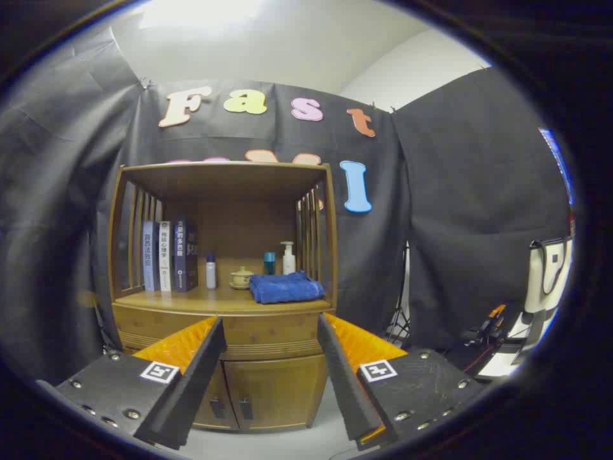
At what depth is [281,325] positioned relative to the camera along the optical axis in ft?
1.36

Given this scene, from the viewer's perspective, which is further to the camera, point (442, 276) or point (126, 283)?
point (442, 276)

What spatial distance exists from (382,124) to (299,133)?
2.108 feet

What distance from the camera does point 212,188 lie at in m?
0.63

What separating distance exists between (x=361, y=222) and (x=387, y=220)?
0.15 metres

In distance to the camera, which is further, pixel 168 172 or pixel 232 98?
pixel 232 98

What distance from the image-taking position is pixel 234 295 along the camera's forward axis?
552mm

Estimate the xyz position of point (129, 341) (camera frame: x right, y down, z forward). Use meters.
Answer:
(-0.409, 0.308, 0.288)

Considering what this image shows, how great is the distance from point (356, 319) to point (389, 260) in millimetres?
393

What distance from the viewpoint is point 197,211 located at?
0.74 m

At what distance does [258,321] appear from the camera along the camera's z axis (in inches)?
15.81

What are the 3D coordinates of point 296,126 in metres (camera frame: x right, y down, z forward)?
(-0.032, -0.645, 1.014)

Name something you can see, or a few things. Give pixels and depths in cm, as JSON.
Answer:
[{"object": "countertop", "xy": [180, 300], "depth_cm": 43.6}, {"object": "brown wooden cabinet", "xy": [269, 384], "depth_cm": 37.8}]

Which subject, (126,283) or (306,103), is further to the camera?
(306,103)

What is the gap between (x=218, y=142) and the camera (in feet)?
2.85

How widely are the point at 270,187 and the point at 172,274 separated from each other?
0.46 m

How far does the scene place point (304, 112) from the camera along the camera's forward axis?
105.1cm

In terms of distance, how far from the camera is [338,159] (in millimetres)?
1051
